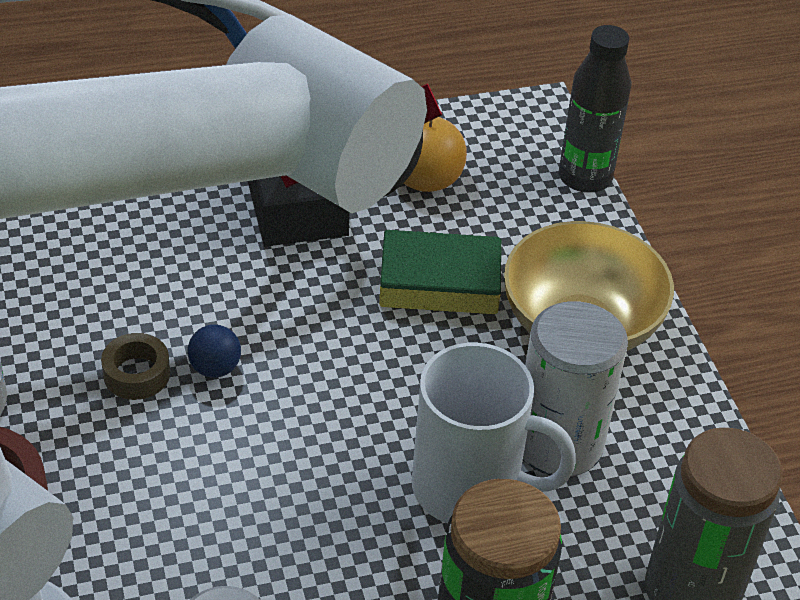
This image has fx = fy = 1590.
In reality, the roll of tape @ (139, 381) is five centimetres wide.
In reality, the ball is four centimetres wide.
The length of the sponge is about nine centimetres.
Taking depth into account, the ball @ (214, 351) and the roll of tape @ (139, 381) are six centimetres apart.
